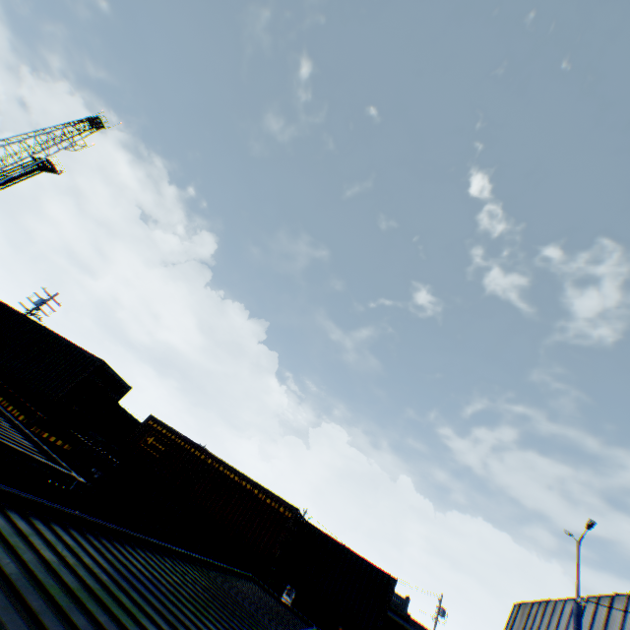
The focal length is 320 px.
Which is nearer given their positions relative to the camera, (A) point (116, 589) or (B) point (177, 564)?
(A) point (116, 589)

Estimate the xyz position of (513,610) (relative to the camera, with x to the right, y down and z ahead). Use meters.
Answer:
(17.89, 26.68, 28.41)

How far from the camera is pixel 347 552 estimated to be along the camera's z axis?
17.5m

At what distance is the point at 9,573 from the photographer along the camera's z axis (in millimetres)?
2227

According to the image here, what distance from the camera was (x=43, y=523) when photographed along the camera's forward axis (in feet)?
11.4

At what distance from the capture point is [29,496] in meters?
3.42

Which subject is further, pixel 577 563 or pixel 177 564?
pixel 577 563

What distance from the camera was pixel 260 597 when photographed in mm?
8320

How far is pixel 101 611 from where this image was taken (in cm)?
257

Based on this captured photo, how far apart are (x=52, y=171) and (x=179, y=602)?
61.4 metres

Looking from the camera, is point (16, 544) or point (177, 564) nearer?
point (16, 544)

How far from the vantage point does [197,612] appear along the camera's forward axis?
403 centimetres

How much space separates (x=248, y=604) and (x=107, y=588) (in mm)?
4784

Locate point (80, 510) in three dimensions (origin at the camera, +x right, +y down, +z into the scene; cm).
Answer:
(-1332, 1109, 1788)

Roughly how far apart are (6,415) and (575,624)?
58.8 ft

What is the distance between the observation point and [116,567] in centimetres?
365

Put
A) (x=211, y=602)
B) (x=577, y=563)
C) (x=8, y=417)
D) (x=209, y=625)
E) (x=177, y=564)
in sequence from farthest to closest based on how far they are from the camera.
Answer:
(x=577, y=563), (x=8, y=417), (x=177, y=564), (x=211, y=602), (x=209, y=625)

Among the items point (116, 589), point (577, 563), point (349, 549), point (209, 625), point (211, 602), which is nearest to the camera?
point (116, 589)

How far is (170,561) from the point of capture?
18.0 ft

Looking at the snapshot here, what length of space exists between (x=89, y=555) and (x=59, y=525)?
0.60m

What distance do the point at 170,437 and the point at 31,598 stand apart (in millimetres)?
20822

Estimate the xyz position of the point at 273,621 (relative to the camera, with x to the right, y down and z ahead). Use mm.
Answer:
(-870, 6373, 6547)

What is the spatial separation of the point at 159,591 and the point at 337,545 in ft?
56.1
